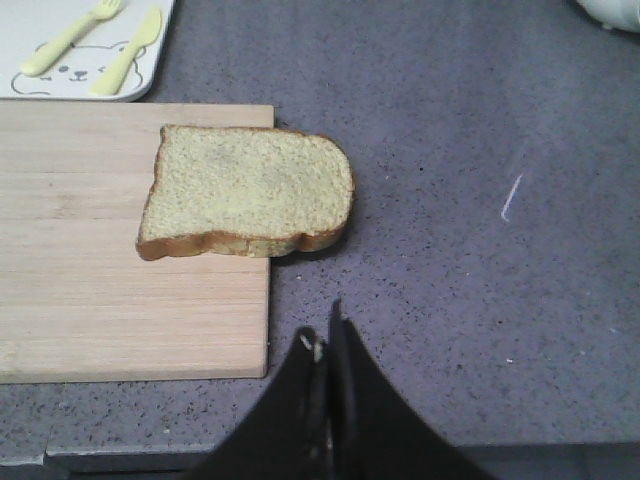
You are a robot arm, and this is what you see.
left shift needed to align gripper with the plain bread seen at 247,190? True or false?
true
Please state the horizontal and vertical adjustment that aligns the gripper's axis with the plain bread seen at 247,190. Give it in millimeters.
left by 53 mm and down by 24 mm
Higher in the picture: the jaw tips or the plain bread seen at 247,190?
the plain bread seen at 247,190
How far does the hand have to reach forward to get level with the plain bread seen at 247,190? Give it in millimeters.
230 mm
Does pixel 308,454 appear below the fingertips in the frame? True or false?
true
